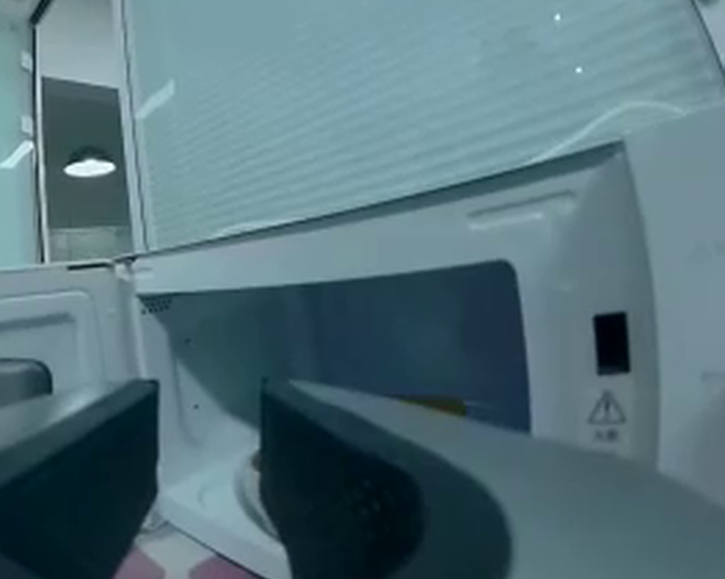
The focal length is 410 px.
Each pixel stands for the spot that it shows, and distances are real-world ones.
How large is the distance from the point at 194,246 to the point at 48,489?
0.728 feet

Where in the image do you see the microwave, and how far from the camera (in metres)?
[423, 321], 0.499 metres

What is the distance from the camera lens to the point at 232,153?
0.734m

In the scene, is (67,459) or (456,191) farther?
(456,191)

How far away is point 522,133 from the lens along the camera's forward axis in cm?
50.4

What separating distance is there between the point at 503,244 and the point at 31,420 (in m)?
0.165

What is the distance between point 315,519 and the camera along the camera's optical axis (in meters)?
0.105

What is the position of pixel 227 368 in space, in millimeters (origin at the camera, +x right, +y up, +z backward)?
(-134, -86, -424)

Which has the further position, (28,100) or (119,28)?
(28,100)

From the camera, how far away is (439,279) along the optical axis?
47.9cm

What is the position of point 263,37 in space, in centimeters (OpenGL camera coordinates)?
(-15.4, 45.3, -64.7)

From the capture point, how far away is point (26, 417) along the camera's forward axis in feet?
0.228

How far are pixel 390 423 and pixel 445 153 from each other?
51.1 cm

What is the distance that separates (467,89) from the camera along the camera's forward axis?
520mm

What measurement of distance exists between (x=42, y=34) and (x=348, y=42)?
5.930 feet

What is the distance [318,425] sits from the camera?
0.099 meters

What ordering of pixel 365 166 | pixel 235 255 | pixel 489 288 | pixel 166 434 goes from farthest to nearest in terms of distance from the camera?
1. pixel 365 166
2. pixel 489 288
3. pixel 166 434
4. pixel 235 255

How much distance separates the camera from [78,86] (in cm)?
145.6
